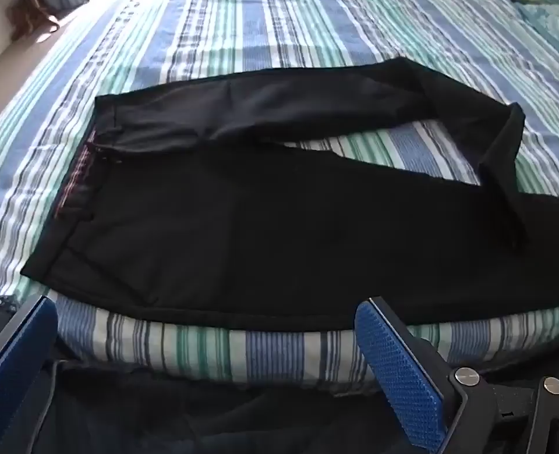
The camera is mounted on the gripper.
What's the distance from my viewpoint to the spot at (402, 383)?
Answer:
Roughly 3.4 in from the viewpoint.
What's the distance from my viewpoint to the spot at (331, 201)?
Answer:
Roughly 15.6 in from the viewpoint.
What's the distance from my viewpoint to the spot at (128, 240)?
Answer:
Roughly 14.1 in from the viewpoint.
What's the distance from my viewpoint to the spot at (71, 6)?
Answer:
Roughly 77.2 in from the viewpoint.
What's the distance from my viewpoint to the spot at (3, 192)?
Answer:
Roughly 16.3 in from the viewpoint.
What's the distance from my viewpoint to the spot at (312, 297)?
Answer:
Roughly 13.0 in from the viewpoint.
